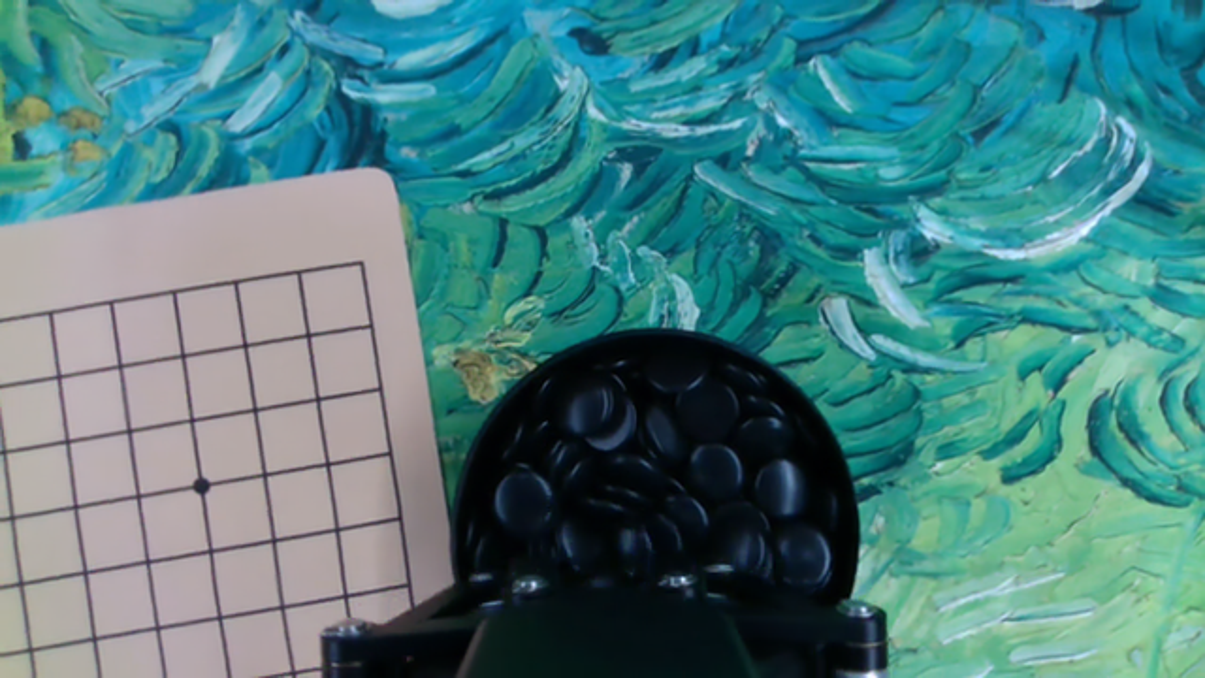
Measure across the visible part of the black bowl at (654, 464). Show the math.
True size ≈ 12.2 cm
Edge pixels: (471, 449), (847, 473)
Size in pixels = √((847 - 471)² + (473 - 449)²) = 377 px
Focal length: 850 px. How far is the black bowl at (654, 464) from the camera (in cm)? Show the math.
Depth = focal length · true size / size in pixels = 850 · 12.2 / 377 = 27.5 cm
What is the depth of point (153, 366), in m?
0.313
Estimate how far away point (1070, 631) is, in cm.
32.0
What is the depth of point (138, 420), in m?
0.312
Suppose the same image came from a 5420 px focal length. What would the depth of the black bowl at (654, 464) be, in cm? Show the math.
Depth = focal length · true size / size in pixels = 5420 · 12.2 / 377 = 175.4 cm
